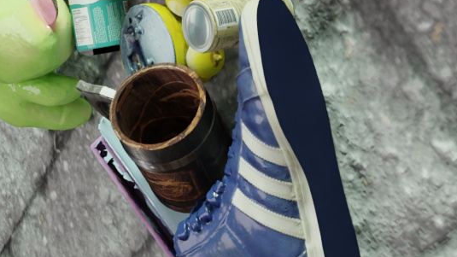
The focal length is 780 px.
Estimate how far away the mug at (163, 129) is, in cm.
62.2
